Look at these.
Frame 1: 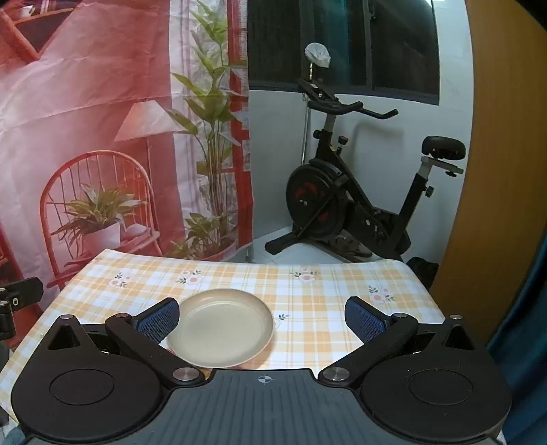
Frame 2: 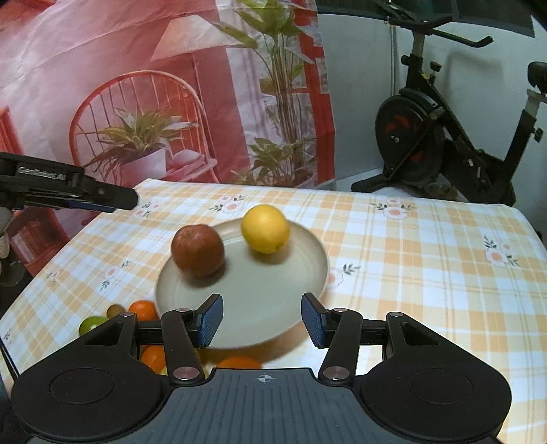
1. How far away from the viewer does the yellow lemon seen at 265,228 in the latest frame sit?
That's 292 mm.
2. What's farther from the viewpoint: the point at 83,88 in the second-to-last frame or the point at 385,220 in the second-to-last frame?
The point at 385,220 in the second-to-last frame.
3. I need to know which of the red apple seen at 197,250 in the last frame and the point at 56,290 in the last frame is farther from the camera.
The point at 56,290 in the last frame, it's more distant.
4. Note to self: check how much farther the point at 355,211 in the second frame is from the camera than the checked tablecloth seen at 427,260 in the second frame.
Roughly 106 mm farther from the camera.
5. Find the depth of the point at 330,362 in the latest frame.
The point at 330,362 in the latest frame sits about 62 mm away.
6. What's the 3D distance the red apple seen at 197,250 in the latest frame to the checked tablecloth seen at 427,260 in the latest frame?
Straight line: 270 mm.
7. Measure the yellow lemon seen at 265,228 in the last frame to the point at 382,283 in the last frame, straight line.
About 145 mm, straight-line.
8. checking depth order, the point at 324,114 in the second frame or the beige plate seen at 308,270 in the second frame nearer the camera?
The beige plate seen at 308,270 in the second frame, it seems.
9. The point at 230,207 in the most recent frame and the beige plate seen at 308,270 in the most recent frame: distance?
roughly 211 mm
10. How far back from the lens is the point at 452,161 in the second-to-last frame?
871 mm.
